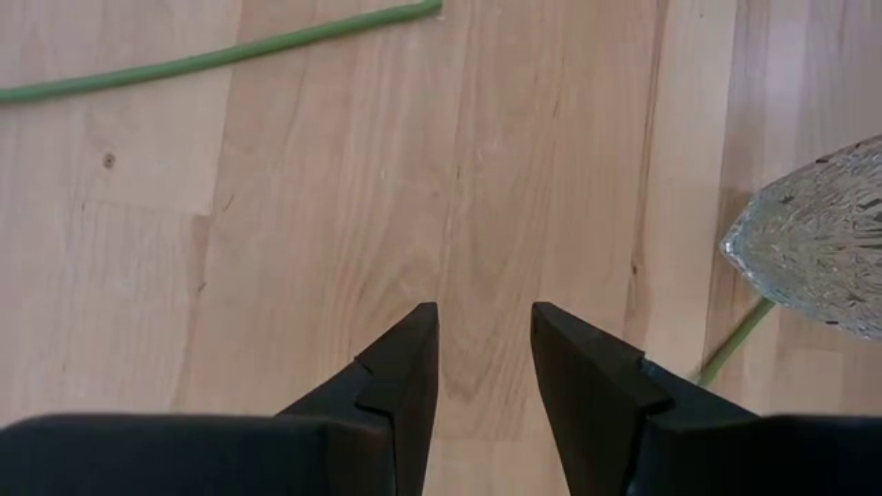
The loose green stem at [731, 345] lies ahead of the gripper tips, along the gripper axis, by 10.3 cm.
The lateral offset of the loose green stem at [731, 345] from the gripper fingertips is 13.8 cm right.
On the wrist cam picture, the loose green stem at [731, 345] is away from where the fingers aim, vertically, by 6.8 cm down.
